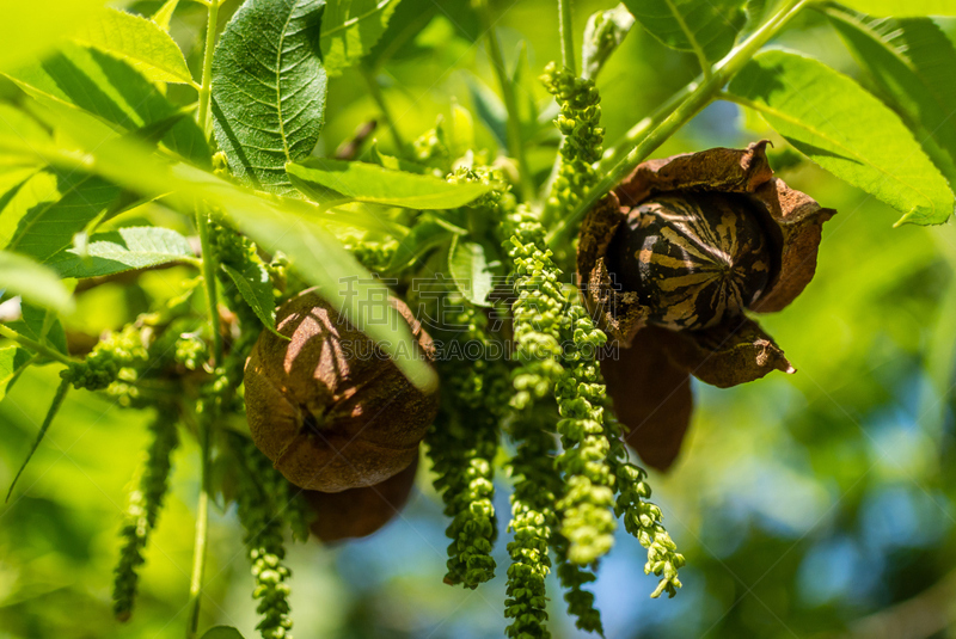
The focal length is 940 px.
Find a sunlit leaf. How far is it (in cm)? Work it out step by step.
Position in the image: (380, 184)
Edge pixels: (289, 174), (483, 194)
Apparent size = sqrt((483 - 289)^2 + (194 - 174)^2) = 195 px
Actual size ≈ 2.4 cm
Depth = focal length * actual size / apparent size = 940 * 2.4 / 195 = 11.6 cm
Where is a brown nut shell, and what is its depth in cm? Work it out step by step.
Position in the image: (702, 176)
Edge pixels: (577, 257), (831, 209)
Apparent size = sqrt((831 - 577)^2 + (257 - 209)^2) = 258 px
Actual size ≈ 3.8 cm
Depth = focal length * actual size / apparent size = 940 * 3.8 / 258 = 13.8 cm
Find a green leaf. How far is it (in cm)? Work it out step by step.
Position in the image: (338, 282)
Edge pixels: (231, 208), (436, 380)
Apparent size = sqrt((436 - 231)^2 + (380 - 208)^2) = 268 px
Actual size ≈ 3.0 cm
Depth = focal length * actual size / apparent size = 940 * 3.0 / 268 = 10.5 cm
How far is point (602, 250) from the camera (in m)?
0.141
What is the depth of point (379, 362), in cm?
13.6
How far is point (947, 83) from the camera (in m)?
0.145
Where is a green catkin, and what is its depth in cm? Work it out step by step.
Position in the image: (469, 448)
Edge pixels: (464, 300), (469, 587)
Apparent size = sqrt((469 - 464)^2 + (587 - 300)^2) = 287 px
Actual size ≈ 4.3 cm
Depth = focal length * actual size / apparent size = 940 * 4.3 / 287 = 14.1 cm
